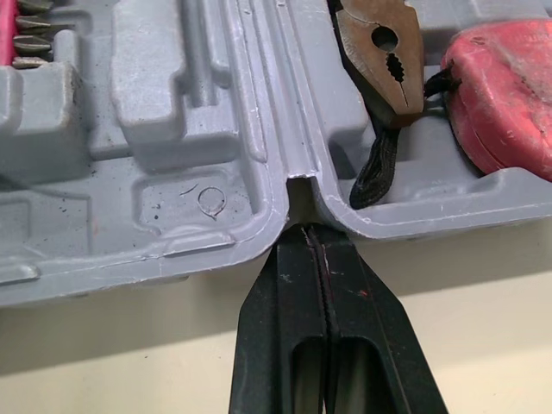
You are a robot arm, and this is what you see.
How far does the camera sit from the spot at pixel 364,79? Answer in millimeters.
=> 98
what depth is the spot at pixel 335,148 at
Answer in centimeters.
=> 9.5
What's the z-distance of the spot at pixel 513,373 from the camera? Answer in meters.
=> 0.097
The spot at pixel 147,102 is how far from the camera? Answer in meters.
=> 0.088
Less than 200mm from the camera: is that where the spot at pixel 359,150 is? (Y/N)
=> Y.
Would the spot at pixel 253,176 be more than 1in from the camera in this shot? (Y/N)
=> Y.
